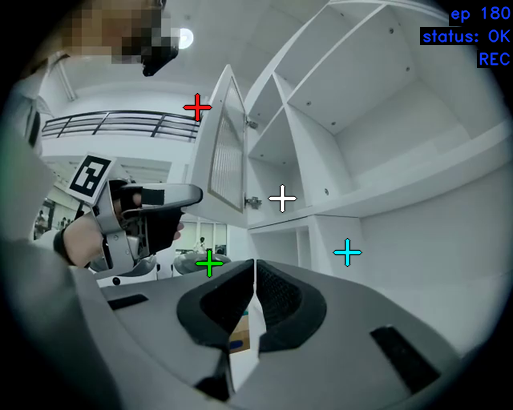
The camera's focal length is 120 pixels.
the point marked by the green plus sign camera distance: 81.3cm.
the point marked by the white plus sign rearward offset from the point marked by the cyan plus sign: 32.1cm.
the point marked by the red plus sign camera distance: 229.7cm.
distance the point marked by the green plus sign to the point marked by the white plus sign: 71.5cm.
